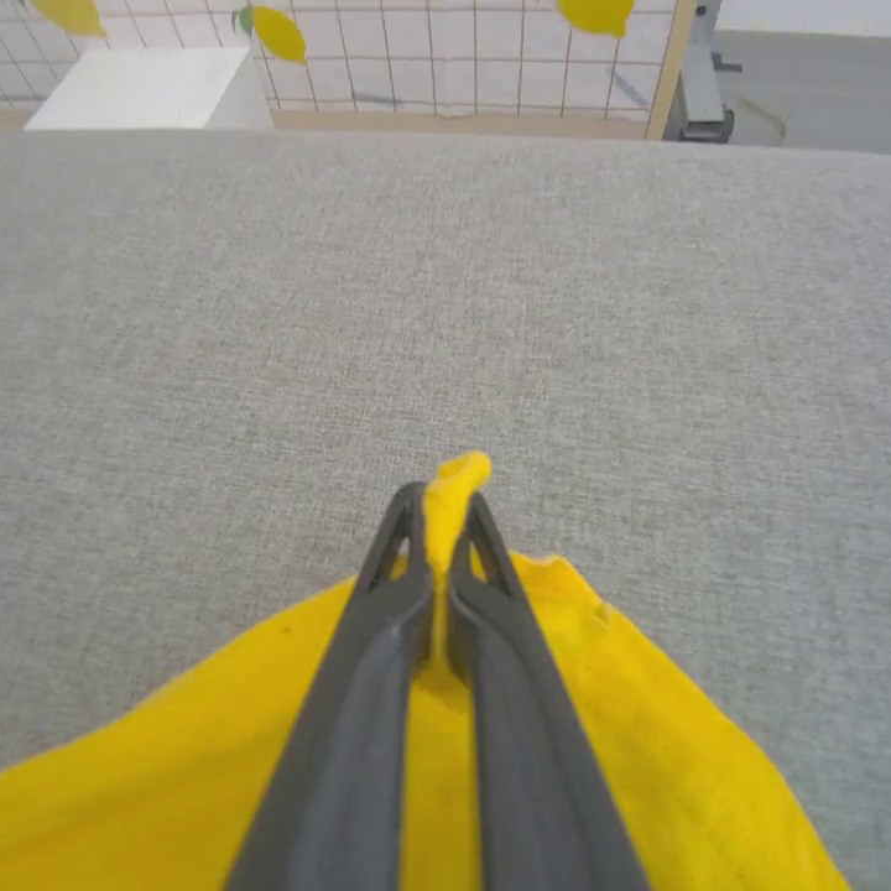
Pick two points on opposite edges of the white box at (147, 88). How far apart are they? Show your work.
True size ~ 23.8 cm
Endpoints: (54, 89), (260, 88)
Size in the image = sqrt((260 - 54)**2 + (89 - 88)**2) = 206 px
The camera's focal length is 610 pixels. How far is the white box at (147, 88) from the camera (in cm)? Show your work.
Distance from the camera = focal length * true size / size in the image = 610 * 23.8 / 206 = 70.5 cm
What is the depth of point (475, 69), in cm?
66.1
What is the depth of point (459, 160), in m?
0.223
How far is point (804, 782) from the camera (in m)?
0.109
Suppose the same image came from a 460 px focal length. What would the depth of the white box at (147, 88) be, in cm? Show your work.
Distance from the camera = focal length * true size / size in the image = 460 * 23.8 / 206 = 53.1 cm
